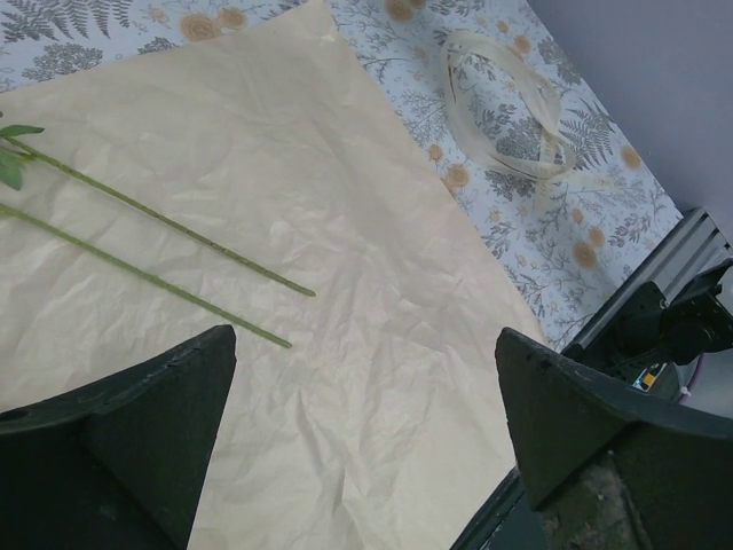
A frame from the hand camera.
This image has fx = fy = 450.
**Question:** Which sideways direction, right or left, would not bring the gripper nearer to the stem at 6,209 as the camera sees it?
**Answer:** right

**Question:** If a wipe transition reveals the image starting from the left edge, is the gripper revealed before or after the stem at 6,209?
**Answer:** after

